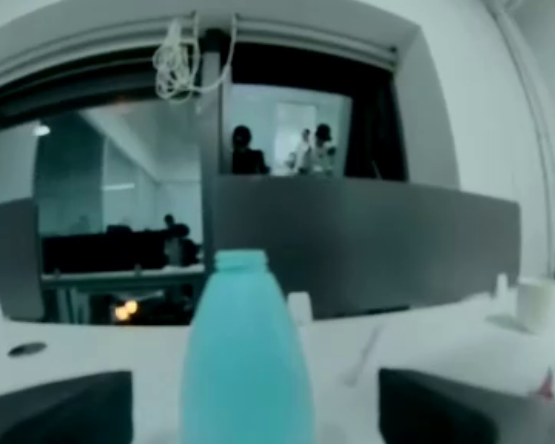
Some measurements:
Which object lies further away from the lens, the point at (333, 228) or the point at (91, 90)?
The point at (91, 90) is more distant.
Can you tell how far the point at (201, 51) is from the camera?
Maybe 772 millimeters.
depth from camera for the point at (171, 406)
Its depth is about 154 millimeters.
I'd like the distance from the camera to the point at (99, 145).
Its depth is about 901 millimeters.
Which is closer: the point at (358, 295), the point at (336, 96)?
That's the point at (358, 295).
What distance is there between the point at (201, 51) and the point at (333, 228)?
About 852 millimeters apart.
